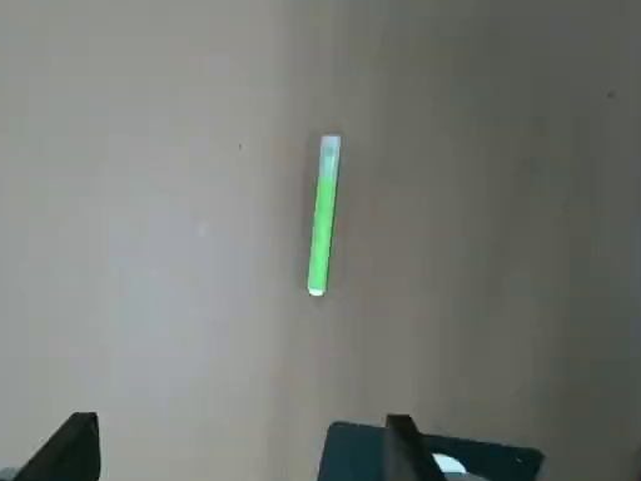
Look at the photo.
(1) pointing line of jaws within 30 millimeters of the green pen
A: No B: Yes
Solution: A
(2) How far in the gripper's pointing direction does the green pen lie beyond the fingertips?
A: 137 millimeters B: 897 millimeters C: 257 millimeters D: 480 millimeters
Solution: C
